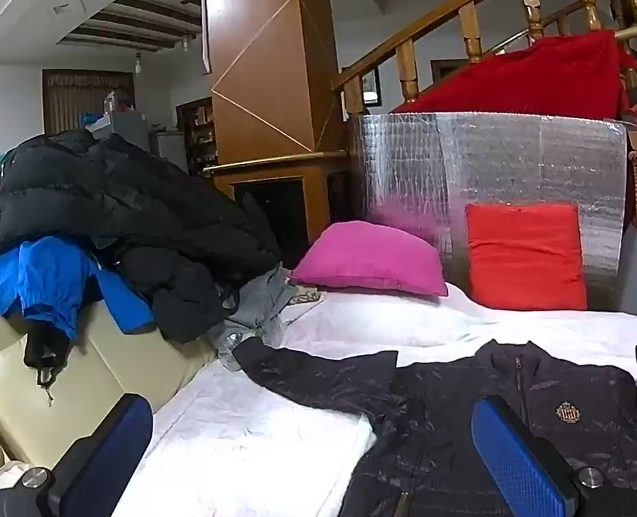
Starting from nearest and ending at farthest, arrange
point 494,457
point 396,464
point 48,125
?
point 494,457
point 396,464
point 48,125

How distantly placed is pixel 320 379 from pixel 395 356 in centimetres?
14.9

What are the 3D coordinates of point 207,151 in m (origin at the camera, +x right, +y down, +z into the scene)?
(-1.509, -1.487, 4.919)

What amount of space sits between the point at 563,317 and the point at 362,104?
985 mm

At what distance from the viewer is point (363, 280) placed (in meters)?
0.917

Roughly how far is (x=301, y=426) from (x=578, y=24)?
10.004ft

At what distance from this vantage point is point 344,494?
42.1 cm

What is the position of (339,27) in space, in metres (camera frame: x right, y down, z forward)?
(0.272, -2.829, 3.999)

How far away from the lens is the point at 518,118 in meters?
1.059

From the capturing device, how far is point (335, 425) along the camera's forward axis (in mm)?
590

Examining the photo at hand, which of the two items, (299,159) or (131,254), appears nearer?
(131,254)

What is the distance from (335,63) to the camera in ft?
4.342

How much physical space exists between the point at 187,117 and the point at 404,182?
4.561m

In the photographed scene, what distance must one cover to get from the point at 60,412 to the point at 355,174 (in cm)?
115.1

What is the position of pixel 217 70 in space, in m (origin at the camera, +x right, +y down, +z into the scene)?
(-0.348, -0.665, 1.175)

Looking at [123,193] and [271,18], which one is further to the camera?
[271,18]

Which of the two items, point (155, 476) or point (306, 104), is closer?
point (155, 476)

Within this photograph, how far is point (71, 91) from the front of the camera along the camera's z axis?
11.322 feet

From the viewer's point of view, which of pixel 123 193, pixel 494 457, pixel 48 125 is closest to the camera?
pixel 494 457

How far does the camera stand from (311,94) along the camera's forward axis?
1.121 meters

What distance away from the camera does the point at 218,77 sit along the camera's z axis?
3.874 ft

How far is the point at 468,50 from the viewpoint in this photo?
112.2 centimetres

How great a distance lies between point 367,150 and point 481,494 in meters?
1.127
